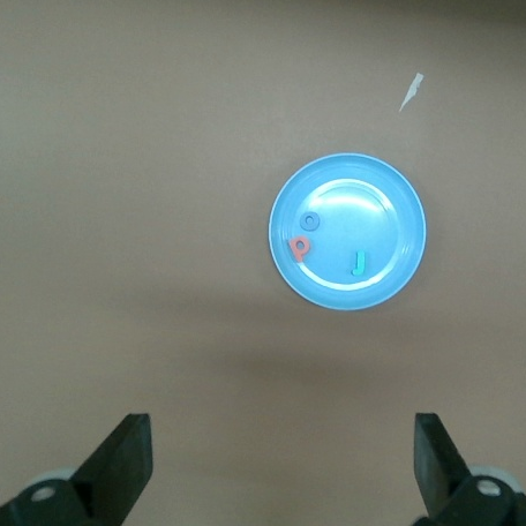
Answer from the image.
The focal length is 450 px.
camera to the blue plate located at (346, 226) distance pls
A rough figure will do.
58 centimeters.

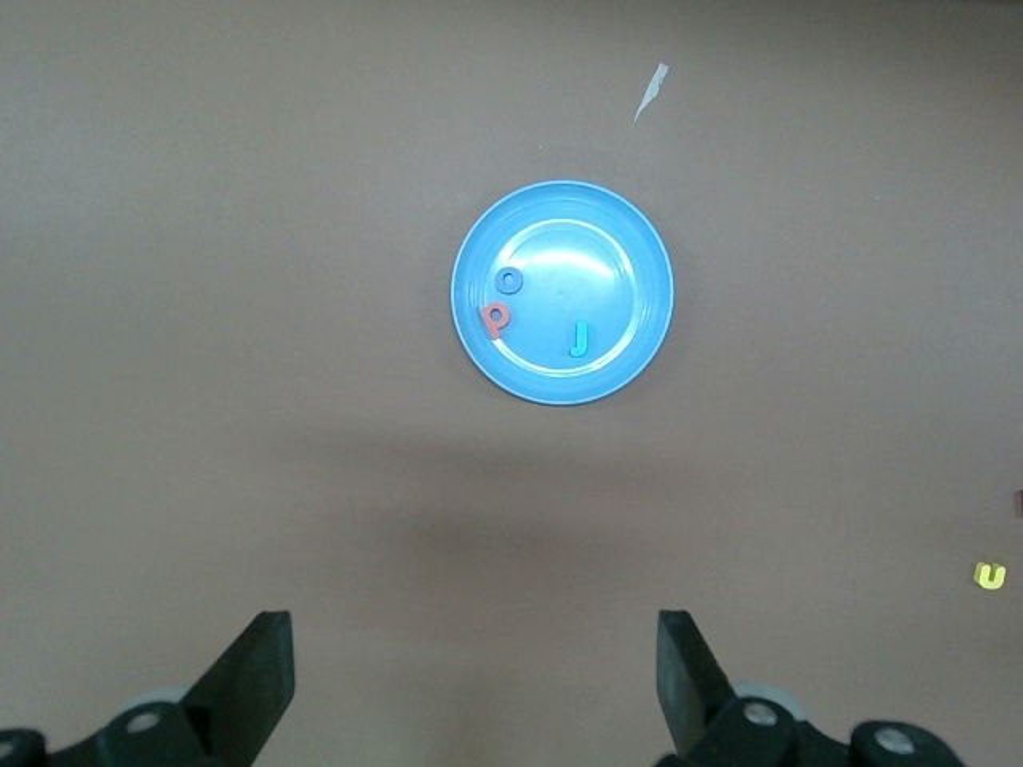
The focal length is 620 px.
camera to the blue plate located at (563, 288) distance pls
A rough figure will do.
57 centimeters.

